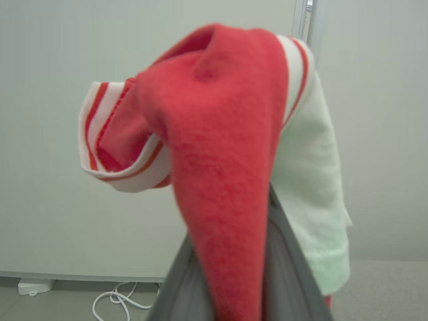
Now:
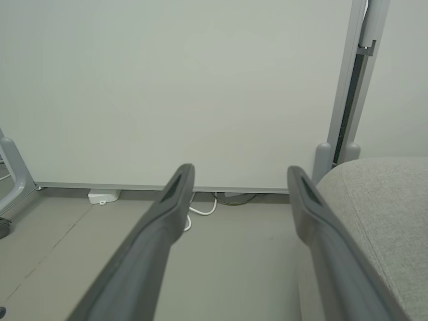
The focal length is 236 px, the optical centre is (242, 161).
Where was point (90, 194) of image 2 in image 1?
[20, 284]
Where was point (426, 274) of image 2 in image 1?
out of view
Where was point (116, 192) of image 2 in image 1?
[50, 282]
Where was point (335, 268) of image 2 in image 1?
on the gripper
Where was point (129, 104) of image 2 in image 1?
[80, 196]
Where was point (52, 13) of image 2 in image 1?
[18, 114]
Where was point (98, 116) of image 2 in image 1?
[44, 206]
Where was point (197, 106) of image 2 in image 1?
[146, 200]
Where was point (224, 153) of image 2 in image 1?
[170, 243]
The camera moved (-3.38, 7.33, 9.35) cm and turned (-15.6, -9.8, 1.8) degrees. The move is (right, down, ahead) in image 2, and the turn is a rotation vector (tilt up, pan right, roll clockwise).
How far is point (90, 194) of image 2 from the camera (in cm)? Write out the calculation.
Match in image 1: (20, 284)
Lens distortion: too large to triangulate
Depth: about 78.8 cm
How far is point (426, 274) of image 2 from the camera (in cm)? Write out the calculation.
Match in image 1: out of view, so can't triangulate
Depth: about 19.2 cm
